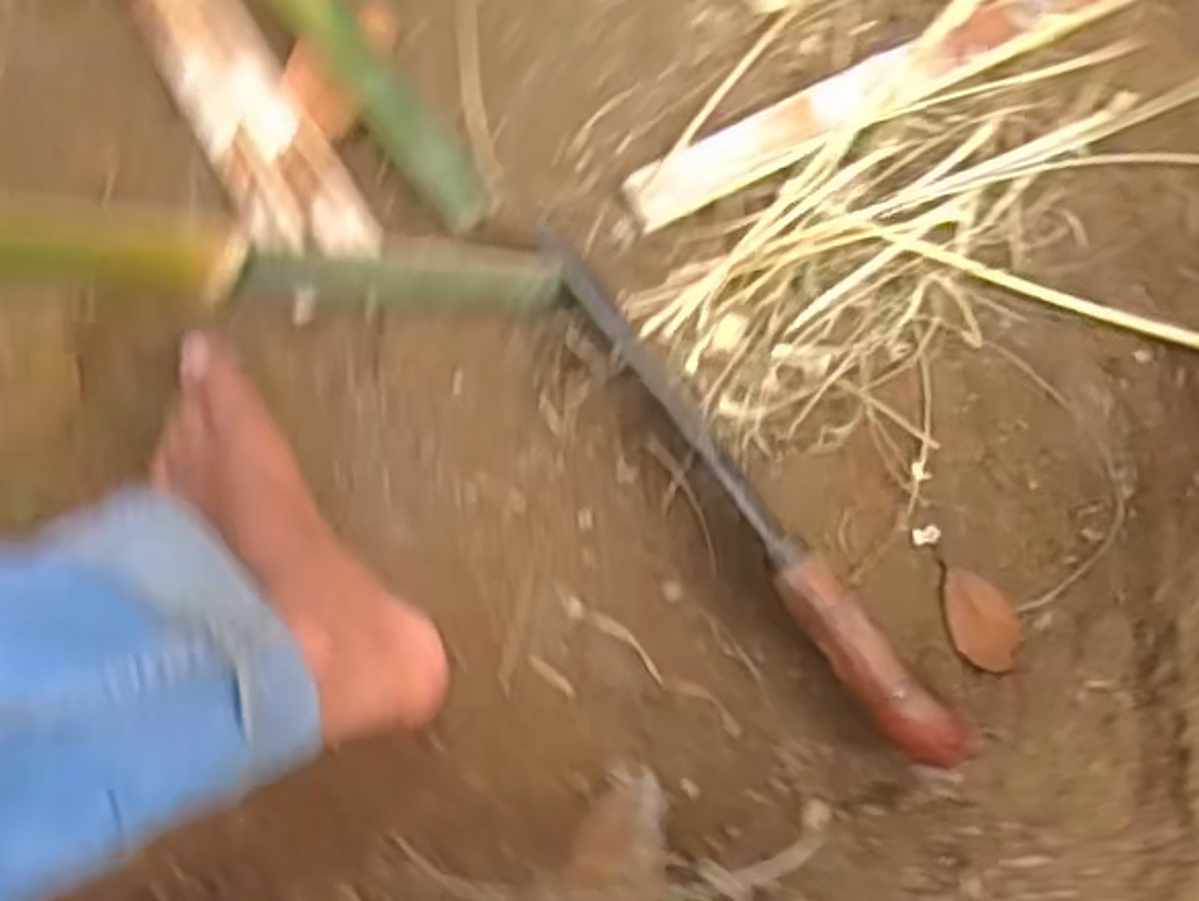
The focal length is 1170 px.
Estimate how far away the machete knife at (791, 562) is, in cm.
60.3
